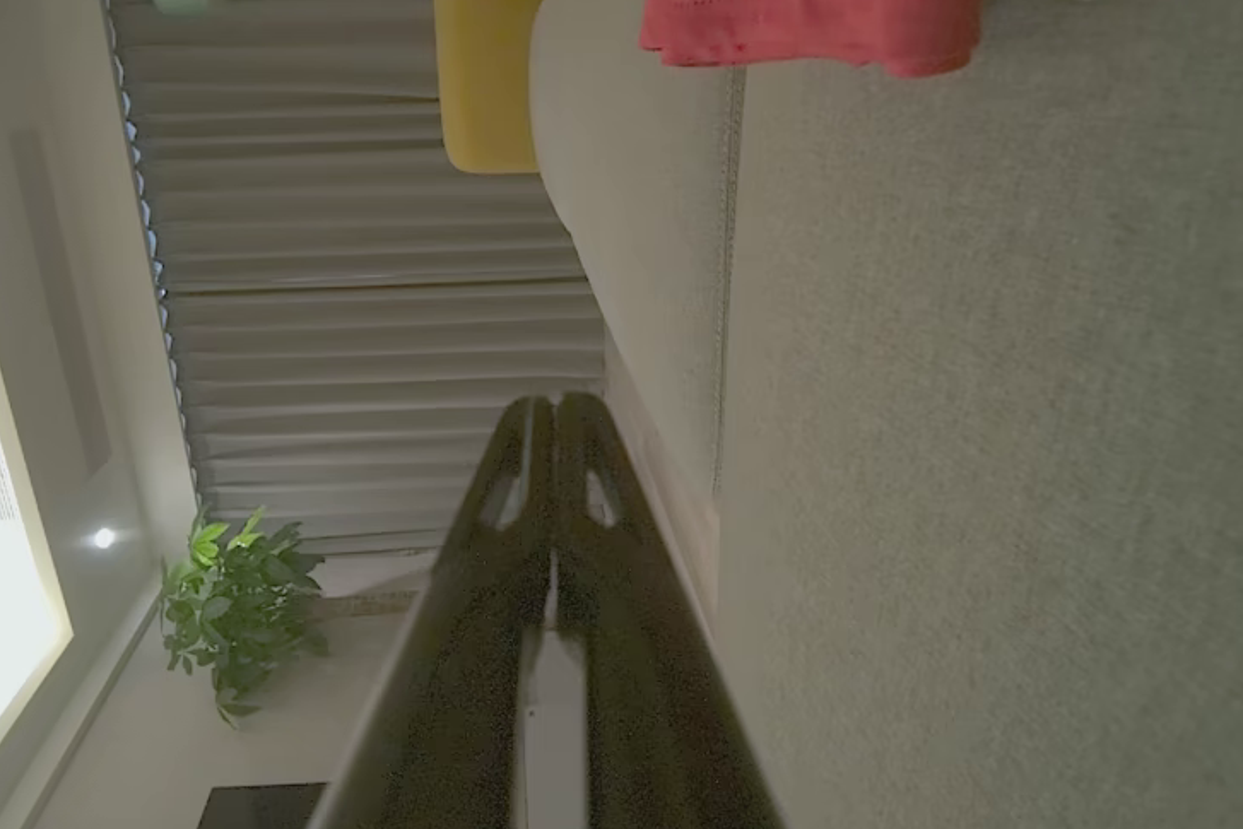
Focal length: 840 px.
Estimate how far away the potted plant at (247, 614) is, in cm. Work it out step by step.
Physical size ≈ 65.7 cm
Endpoints: (189, 544), (286, 661)
Apparent size = √((286 - 189)² + (661 - 544)²) = 152 px
Depth = focal length × physical size / apparent size = 840 × 65.7 / 152 = 363.1 cm
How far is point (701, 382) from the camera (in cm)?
64.6
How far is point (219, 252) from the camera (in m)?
3.839
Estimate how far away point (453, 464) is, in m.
4.260
